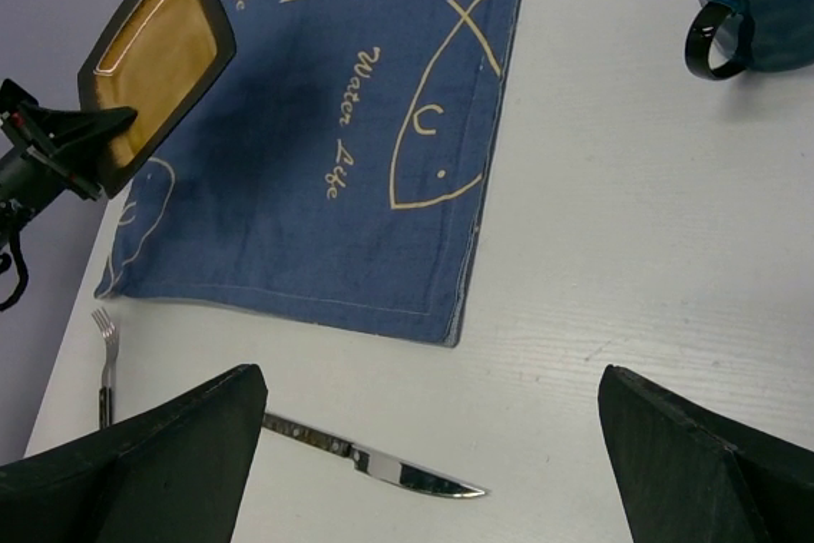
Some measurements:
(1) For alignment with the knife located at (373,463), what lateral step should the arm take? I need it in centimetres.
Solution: left by 4.1 centimetres
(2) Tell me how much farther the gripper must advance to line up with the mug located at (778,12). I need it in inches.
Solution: 8.9 inches
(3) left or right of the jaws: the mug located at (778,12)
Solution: right
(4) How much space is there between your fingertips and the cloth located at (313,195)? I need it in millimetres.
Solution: 419 millimetres
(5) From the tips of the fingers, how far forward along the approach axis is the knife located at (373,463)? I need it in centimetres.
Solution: 10.0 centimetres
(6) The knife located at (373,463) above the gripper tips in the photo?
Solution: no
